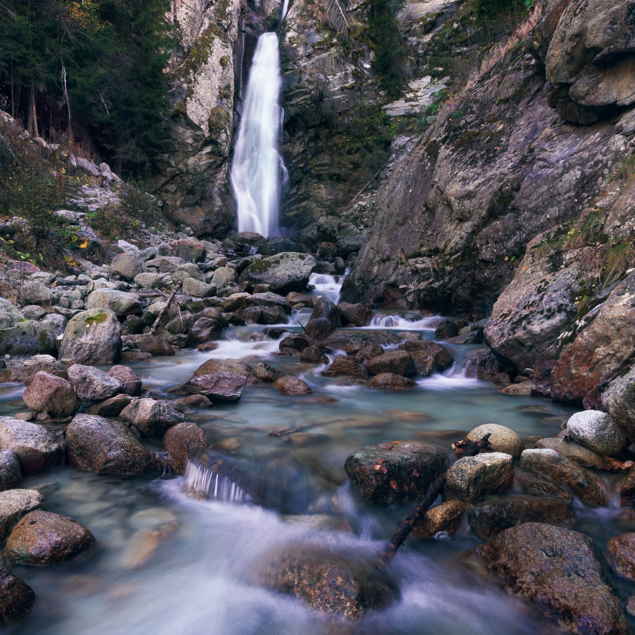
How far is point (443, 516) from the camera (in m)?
3.287
